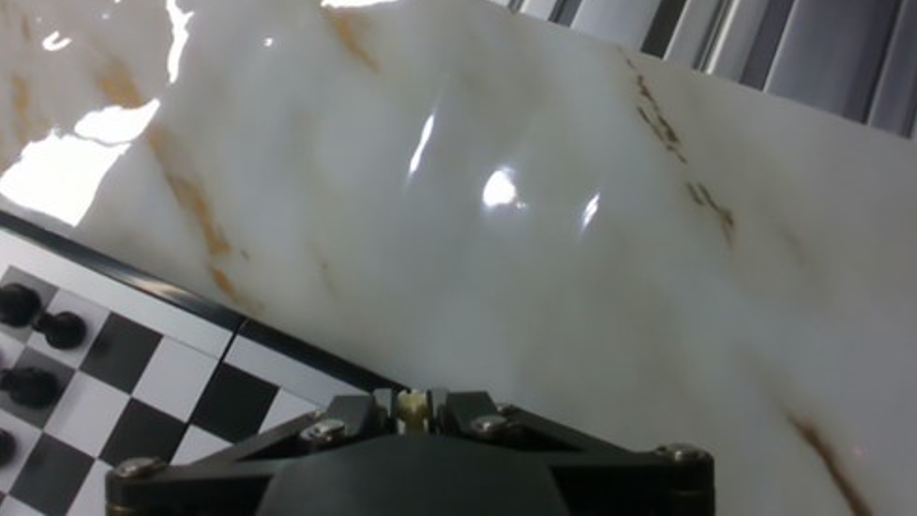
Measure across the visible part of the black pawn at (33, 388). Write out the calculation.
Physical size ~ 2.0 cm
Edges: (0, 388), (59, 388)
Apparent size = 59 - 0 = 59 px
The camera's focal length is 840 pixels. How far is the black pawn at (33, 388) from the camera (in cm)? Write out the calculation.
Depth = focal length * physical size / apparent size = 840 * 2.0 / 59 = 28.5 cm
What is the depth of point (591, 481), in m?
0.120
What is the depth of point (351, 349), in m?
0.306
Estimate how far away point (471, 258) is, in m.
0.315
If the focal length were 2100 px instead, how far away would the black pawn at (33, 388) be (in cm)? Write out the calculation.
Depth = focal length * physical size / apparent size = 2100 * 2.0 / 59 = 71.2 cm
